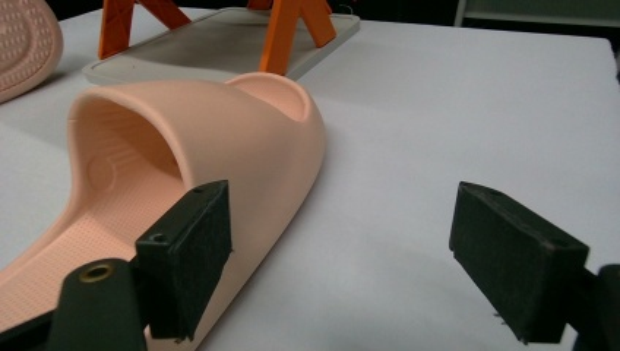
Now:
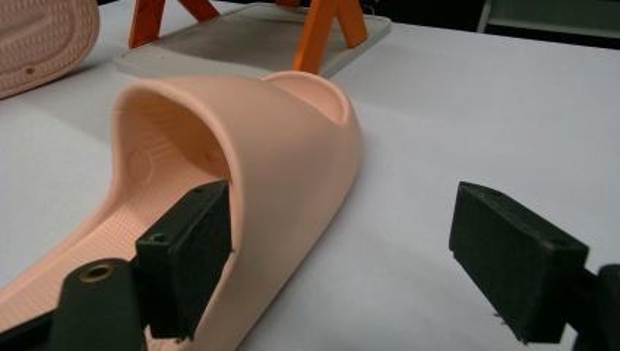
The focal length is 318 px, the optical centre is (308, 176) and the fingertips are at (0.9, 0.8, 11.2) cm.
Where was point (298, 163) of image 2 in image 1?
[254, 161]
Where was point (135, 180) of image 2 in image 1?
[96, 188]
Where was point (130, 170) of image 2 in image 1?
[91, 178]
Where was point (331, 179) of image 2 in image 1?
[291, 174]
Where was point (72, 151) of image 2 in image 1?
[40, 164]
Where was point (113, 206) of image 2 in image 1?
[74, 215]
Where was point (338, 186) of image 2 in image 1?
[300, 181]
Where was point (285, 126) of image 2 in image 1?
[239, 126]
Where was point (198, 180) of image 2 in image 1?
[165, 185]
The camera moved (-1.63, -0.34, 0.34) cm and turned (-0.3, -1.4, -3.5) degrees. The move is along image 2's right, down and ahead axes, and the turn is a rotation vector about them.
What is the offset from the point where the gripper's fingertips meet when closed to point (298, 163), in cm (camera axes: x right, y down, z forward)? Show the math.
Match in image 1: (254, 161)
Lens distortion: small
Without the rotation = (254, 161) rotated by (0.3, 1.4, 3.5) degrees = (263, 156)
Parallax in x = 263 − 298 = -35 px
Pixels from centre = 263 − 308 = -45 px
Depth = (focal length × move right − pixels from centre × move ahead) / parallax = (318 × (-1.63) − (-45) × 0.34) / (-35) = (-518.34 − (-15.3)) / (-35) = -503.04 / (-35) = 14.4 cm
Right of the camera = (x − centre x) × depth / focal length = (298 − 308) × 14.4 / 318 = -0.5 cm
Down from the camera = (y − centre y) × depth / focal length = (163 − 176) × 14.4 / 318 = -0.6 cm
From the fingertips = (right, down, depth) − fingertips = (-0.5, -0.6, 14.4) − (0.9, 0.8, 11.2) = (-1.4, -1.4, 3.2) cm
If I closed now, would that point be between the fingertips? no
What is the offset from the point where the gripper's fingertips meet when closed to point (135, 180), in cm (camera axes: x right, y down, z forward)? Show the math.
Match in image 1: (96, 188)
Lens distortion: small
Without the rotation = (96, 188) rotated by (0.3, 1.4, 3.5) degrees = (107, 174)
Parallax in x = 107 − 135 = -28 px
Pixels from centre = 107 − 308 = -201 px
Depth = (focal length × move right − pixels from centre × move ahead) / parallax = (318 × (-1.63) − (-201) × 0.34) / (-28) = (-518.34 − (-68.34)) / (-28) = -450 / (-28) = 16.1 cm
Right of the camera = (x − centre x) × depth / focal length = (135 − 308) × 16.1 / 318 = -8.8 cm
Down from the camera = (y − centre y) × depth / focal length = (180 − 176) × 16.1 / 318 = 0.2 cm
From the fingertips = (right, down, depth) − fingertips = (-8.8, 0.2, 16.1) − (0.9, 0.8, 11.2) = (-9.7, -0.6, 4.9) cm
If I closed now, would that point be between the fingertips? no
